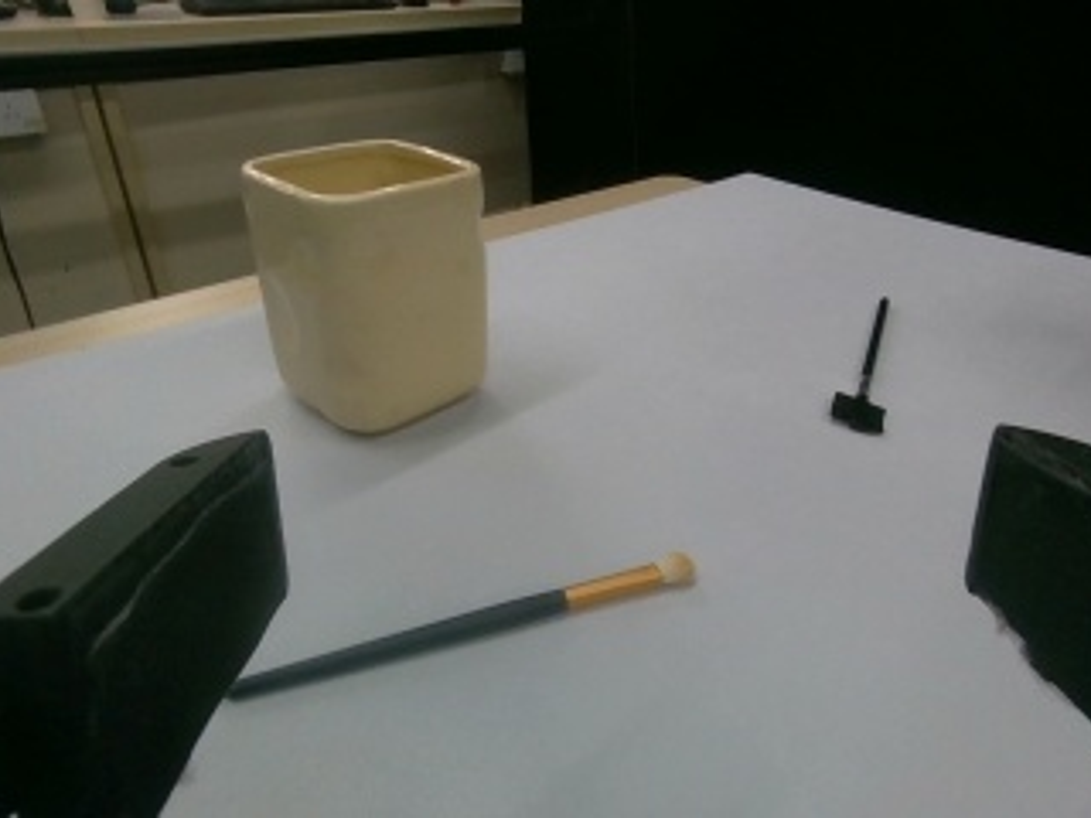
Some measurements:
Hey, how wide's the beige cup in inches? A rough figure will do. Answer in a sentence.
The breadth of the beige cup is about 4 inches.
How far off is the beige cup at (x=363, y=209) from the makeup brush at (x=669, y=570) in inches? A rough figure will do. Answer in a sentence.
The direct distance between the makeup brush at (x=669, y=570) and the beige cup at (x=363, y=209) works out to 7 inches.
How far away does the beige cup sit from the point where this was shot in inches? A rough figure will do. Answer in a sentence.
The beige cup has a depth from the camera of 11 inches.
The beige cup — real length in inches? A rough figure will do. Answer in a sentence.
At full length, the beige cup measures close to 5 inches.
